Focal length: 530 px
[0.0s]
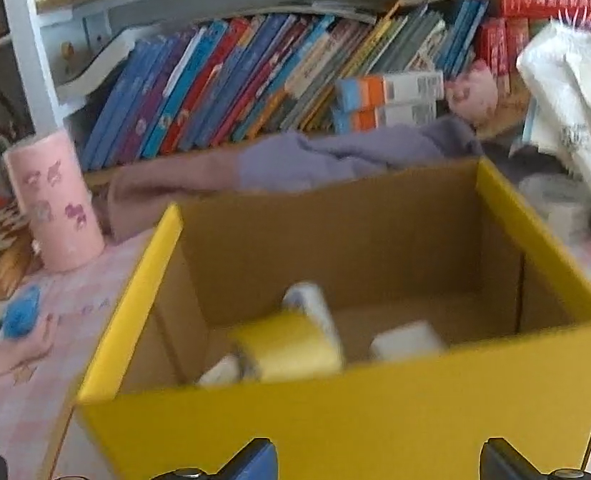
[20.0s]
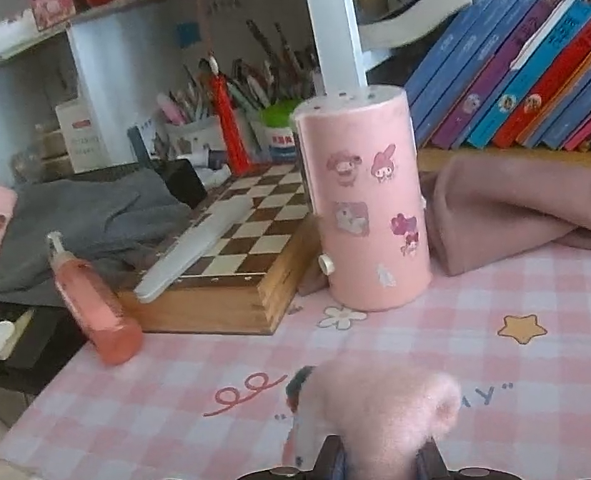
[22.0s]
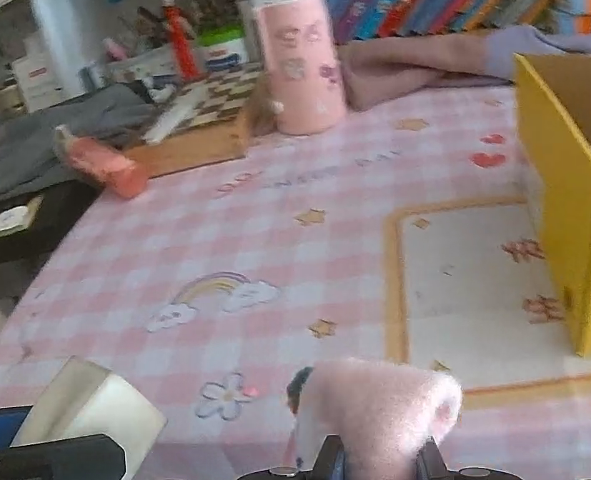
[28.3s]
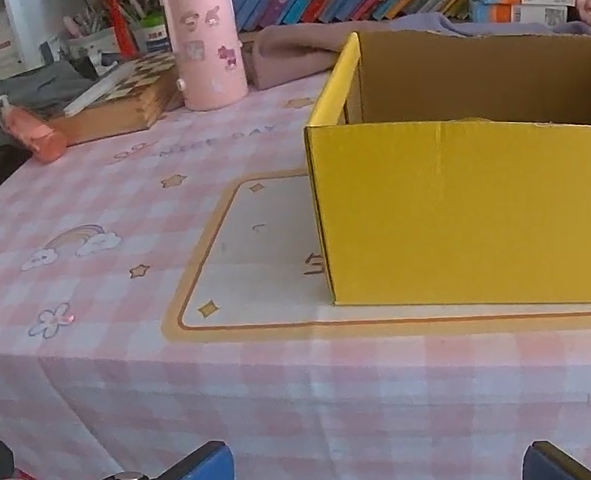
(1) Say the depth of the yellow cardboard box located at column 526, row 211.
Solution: about 254 mm
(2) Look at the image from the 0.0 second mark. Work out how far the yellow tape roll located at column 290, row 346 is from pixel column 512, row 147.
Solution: about 481 mm
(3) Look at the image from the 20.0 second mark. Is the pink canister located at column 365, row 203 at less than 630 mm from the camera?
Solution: yes
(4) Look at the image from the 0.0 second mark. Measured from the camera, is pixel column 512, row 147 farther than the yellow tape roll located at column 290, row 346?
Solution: yes
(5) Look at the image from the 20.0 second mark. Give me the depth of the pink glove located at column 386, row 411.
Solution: about 118 mm
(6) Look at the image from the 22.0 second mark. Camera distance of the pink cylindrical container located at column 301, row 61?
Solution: about 565 mm
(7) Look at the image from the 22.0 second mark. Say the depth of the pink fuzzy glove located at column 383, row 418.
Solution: about 119 mm
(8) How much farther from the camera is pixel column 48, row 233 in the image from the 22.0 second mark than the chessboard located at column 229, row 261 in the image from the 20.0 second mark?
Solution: 156 mm
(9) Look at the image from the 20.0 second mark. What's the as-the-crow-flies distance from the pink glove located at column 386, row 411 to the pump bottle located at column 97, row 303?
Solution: about 363 mm
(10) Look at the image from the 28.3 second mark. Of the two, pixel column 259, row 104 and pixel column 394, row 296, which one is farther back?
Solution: pixel column 259, row 104
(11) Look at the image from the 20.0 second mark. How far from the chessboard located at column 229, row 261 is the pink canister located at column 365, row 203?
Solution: about 132 mm
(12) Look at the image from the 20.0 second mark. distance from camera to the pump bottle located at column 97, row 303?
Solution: about 428 mm
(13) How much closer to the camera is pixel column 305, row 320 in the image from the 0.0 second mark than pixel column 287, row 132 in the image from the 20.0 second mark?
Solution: 352 mm
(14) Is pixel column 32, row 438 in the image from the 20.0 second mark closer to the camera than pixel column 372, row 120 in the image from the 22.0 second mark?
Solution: yes
